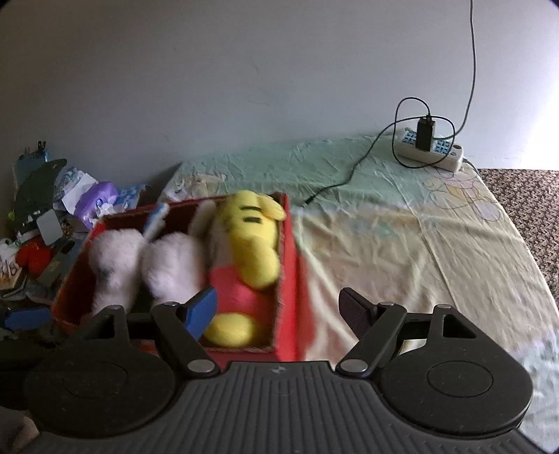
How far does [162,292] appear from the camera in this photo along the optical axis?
0.205m

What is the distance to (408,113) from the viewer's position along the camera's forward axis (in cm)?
59.1

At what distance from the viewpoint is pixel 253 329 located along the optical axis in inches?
7.55

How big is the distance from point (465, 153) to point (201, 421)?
0.896m

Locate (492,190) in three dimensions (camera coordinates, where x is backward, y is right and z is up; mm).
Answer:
(-593, 641, 111)

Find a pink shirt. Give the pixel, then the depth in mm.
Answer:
[243, 298], 216 mm

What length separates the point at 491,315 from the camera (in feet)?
0.835

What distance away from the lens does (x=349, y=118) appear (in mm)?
619

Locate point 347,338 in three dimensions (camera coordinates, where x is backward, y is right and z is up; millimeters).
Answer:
(-287, 81, -134)

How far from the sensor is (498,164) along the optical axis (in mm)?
653

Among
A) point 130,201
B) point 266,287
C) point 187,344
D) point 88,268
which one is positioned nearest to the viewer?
point 187,344

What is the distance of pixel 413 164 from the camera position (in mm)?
523

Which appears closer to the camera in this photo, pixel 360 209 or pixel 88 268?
pixel 88 268

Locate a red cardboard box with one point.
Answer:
[290,265]

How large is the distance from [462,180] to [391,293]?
1.115 ft

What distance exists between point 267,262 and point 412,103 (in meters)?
0.617

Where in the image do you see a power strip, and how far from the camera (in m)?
(433, 146), 0.506 m

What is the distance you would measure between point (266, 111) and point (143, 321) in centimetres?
62.8

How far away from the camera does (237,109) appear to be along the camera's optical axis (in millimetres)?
612

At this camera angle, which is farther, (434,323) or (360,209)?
(360,209)
